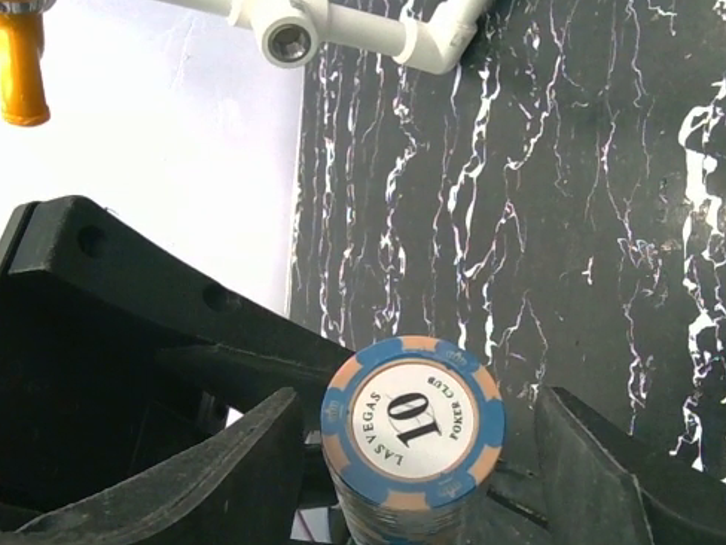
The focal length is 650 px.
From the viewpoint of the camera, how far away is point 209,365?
0.170 m

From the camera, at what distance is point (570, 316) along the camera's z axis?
380 mm

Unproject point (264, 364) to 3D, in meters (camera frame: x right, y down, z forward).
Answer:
(-0.025, 0.024, 0.168)

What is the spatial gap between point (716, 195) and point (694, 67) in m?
0.069

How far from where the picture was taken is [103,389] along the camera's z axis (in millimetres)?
163

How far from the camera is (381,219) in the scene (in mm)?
613

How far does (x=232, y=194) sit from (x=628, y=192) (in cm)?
62.9

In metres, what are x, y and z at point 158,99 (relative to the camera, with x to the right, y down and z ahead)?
(-0.251, -0.214, 0.843)

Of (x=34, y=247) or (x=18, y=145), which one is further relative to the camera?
(x=18, y=145)

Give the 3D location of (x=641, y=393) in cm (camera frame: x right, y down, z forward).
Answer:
(14.9, 6.5, 32.8)

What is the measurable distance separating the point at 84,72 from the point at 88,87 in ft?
0.056

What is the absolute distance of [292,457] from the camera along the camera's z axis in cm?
13.1

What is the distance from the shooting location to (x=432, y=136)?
0.541m

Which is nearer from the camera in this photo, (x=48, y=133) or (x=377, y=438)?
(x=377, y=438)

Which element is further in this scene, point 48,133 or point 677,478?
point 48,133

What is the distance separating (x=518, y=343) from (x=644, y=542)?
361mm

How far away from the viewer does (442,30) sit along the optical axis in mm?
483

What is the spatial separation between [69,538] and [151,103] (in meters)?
0.843

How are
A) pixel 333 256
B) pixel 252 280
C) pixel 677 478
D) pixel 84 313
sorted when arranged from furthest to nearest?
pixel 252 280
pixel 333 256
pixel 84 313
pixel 677 478

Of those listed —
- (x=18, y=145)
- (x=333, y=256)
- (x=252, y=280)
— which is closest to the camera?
(x=333, y=256)

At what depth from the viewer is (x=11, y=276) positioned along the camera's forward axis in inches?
5.76

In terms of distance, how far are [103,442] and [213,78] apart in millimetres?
779

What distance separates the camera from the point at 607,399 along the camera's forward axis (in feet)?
1.145
